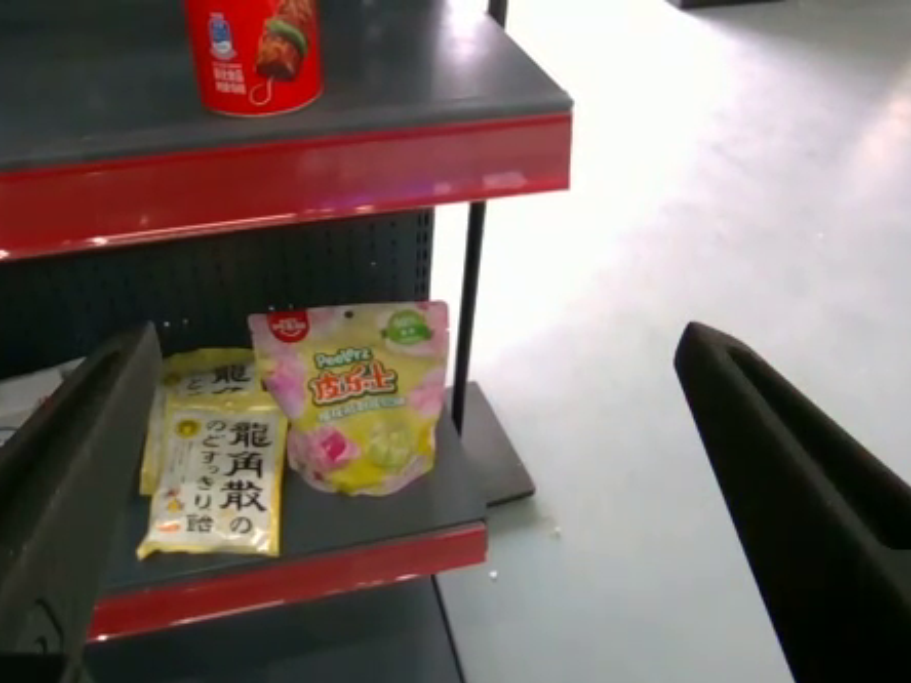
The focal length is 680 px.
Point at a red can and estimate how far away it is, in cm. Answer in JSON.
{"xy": [255, 52], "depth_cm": 31.9}
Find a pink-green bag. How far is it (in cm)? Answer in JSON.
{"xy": [355, 400], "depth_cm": 62.3}
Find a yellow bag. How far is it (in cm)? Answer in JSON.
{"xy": [214, 478], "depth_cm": 67.1}
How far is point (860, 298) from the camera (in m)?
1.845
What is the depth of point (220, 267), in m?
0.738
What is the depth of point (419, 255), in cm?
79.2
